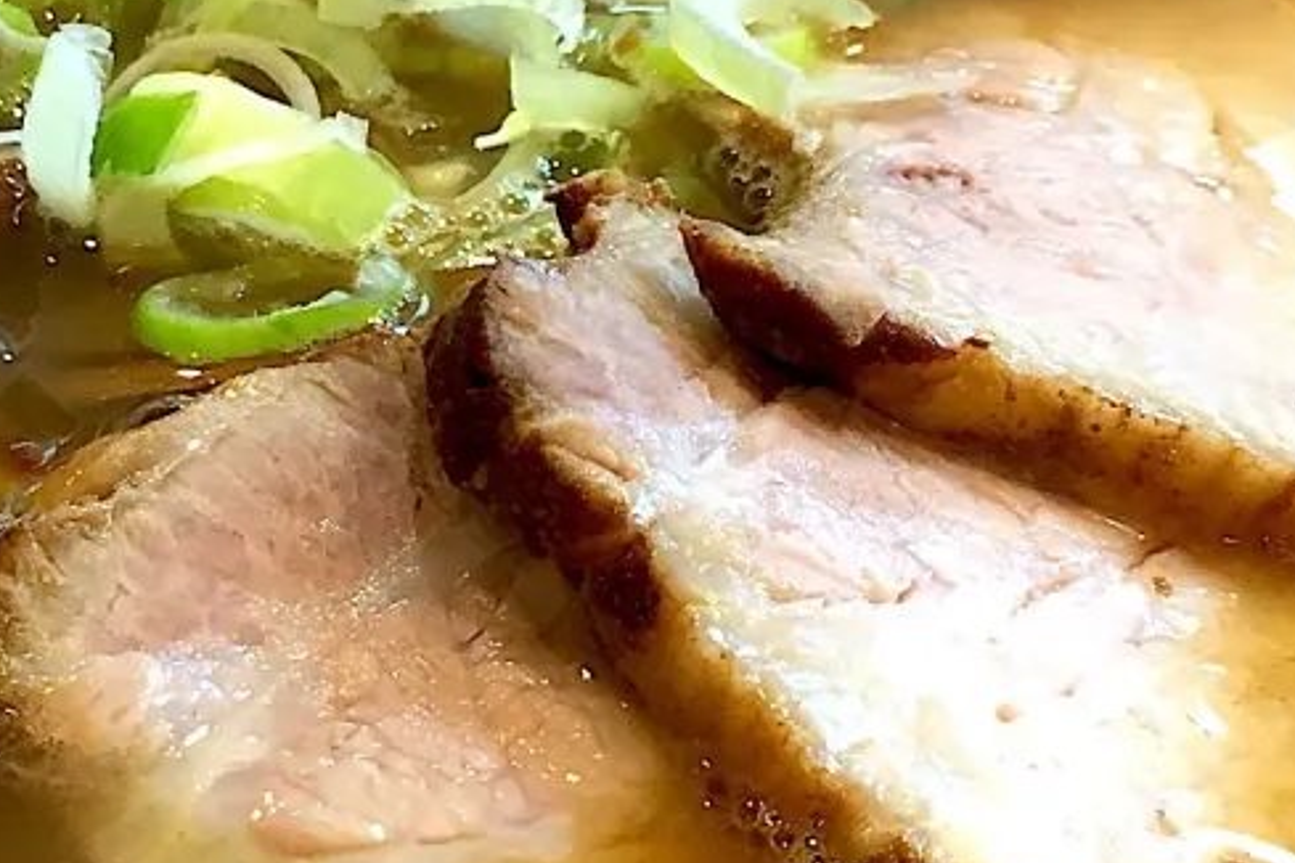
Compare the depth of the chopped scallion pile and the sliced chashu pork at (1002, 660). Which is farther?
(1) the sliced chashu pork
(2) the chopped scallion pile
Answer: 2
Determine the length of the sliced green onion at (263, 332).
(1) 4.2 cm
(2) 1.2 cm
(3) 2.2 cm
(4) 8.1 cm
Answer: 3
